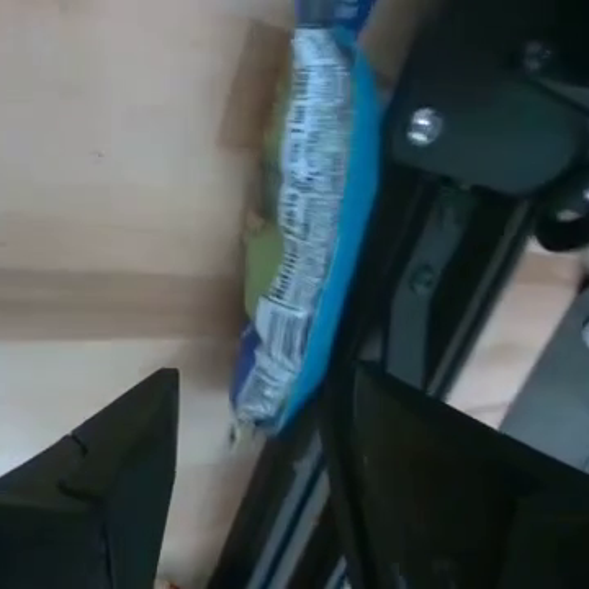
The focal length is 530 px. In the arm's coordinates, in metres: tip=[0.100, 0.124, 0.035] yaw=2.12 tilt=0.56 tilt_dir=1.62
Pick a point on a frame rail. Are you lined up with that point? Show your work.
Frame rail: at (462, 246)
Where the gripper would land: (167, 266)
Error right in the picture ≈ 0.096 m
Error up in the picture ≈ -0.008 m, ignoring height (the point only appears above the landing spot because of the viewpoint)
Picture right, in the arm's axes = (cos(yaw), sin(yaw)) = (cos(2.12), sin(2.12)) = (-0.522, 0.853)
Picture up, in the arm's axes = (-sin(yaw), cos(yaw)) = (-0.853, -0.522)
Move = error right × picture right + error up × picture up = 0.096 × (-0.522, 0.853) + (-0.008) × (-0.853, -0.522) = (-0.043, 0.086) m
New position = tip + move = (0.100, 0.124) + (-0.043, 0.086) = (0.057, 0.210) m
Distance to move = √((-0.043)² + 0.086²) = 0.096 m
Lined up (within 0.02 m)? 0.096 ≥ 0.02, so no
